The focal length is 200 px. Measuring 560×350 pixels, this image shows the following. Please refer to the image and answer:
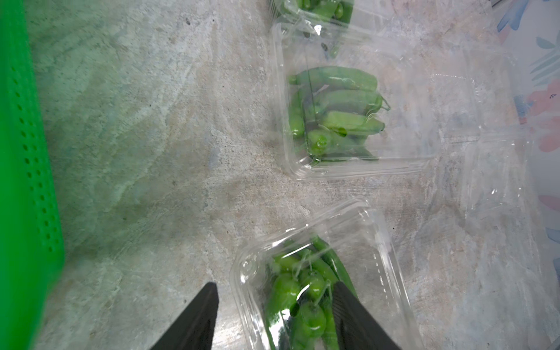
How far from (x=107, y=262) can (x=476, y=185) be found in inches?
20.55

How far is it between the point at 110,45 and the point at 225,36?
10.4 cm

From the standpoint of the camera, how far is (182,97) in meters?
0.185

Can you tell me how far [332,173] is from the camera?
0.769ft

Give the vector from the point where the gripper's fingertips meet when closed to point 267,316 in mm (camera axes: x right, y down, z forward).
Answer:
(-6, 53, 61)

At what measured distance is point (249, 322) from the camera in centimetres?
17.6

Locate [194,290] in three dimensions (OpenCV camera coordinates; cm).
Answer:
(-6.8, 8.9, 16.5)

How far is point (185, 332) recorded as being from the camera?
0.209 feet

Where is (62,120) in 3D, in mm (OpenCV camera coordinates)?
(-163, -42, 150)

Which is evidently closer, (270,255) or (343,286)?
(343,286)

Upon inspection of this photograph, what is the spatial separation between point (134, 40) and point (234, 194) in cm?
15.9

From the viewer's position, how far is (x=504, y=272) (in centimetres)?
33.9

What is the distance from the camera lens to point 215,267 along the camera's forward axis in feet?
0.569

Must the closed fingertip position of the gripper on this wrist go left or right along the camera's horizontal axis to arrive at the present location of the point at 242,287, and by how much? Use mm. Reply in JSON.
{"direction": "left", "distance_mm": 30}

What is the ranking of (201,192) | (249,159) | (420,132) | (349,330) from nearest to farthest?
(349,330), (201,192), (249,159), (420,132)

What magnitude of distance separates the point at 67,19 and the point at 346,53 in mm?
293

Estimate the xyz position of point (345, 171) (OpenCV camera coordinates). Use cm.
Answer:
(8.6, -0.7, 24.2)

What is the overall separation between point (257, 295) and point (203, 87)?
0.194 m

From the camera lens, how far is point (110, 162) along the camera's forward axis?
15.7 centimetres

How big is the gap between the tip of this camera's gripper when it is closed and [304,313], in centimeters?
7.2

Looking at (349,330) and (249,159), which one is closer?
(349,330)

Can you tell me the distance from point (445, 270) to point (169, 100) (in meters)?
0.409

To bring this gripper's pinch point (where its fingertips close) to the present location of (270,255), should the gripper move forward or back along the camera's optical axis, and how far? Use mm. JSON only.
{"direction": "forward", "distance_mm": 98}

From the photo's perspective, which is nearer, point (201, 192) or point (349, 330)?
point (349, 330)

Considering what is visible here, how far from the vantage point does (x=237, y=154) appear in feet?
0.643

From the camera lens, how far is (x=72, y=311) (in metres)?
0.136

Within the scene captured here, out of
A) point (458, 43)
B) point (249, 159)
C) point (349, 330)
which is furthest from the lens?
point (458, 43)
